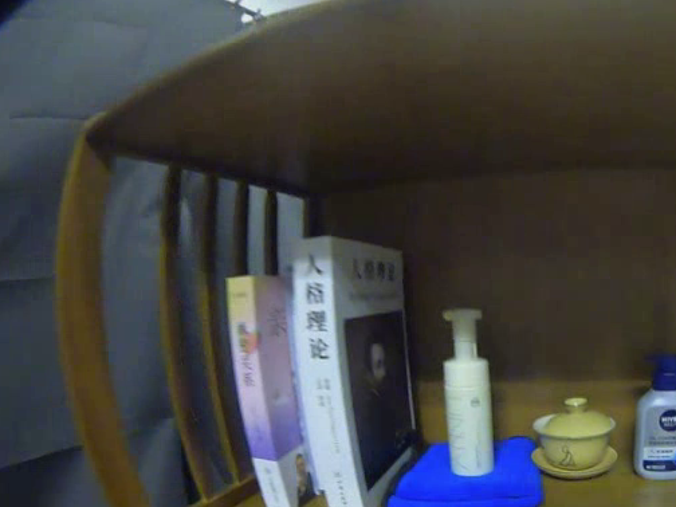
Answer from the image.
**please estimate depth for the spot at (166, 490)
Report lengths in cm. Answer in JSON.**
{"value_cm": 74.4}

**what is the distance from camera to the spot at (458, 275) minus the distance to the spot at (340, 315)
Report lengths in cm. Answer in JSON.**
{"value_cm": 14.1}

**What distance is the white pump bottle @ (467, 399) from the camera at, in cm? Answer in JSON.**
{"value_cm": 35.6}

**Tell me the distance between the camera and the spot at (294, 373). Report lengths in cm. Answer in JSON.**
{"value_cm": 38.2}

**Range to the spot at (176, 146), in cm? Answer in JSON.**
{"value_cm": 36.3}

